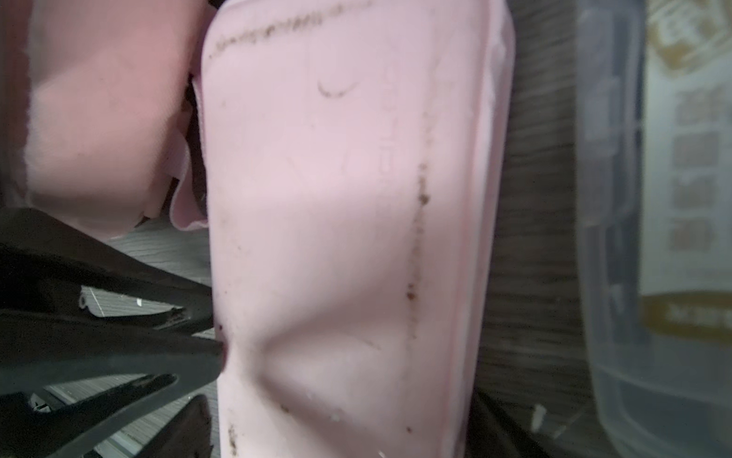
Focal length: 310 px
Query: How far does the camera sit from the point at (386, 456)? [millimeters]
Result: 81 mm.
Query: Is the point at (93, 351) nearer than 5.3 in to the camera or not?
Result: yes
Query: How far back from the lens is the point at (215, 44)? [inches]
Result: It's 3.5 in away.
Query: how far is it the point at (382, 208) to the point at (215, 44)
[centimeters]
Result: Straight line: 6.8 cm.
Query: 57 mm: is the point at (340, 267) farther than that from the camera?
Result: yes
